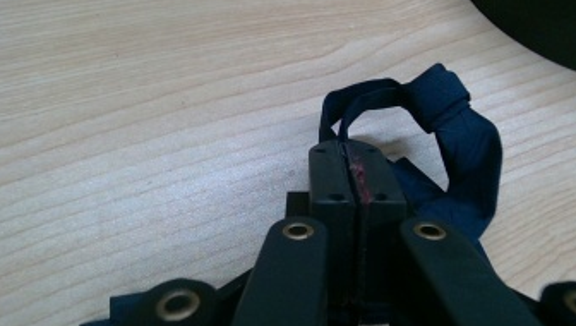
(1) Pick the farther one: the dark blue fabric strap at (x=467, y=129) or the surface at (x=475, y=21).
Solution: the surface at (x=475, y=21)
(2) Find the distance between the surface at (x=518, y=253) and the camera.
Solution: 11.8 cm
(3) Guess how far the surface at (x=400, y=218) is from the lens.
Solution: 7.6 cm
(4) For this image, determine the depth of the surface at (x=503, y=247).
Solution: 11.9 cm
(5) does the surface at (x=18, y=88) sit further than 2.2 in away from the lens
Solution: yes
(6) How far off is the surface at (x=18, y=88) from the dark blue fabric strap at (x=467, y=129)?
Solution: 15.5 cm
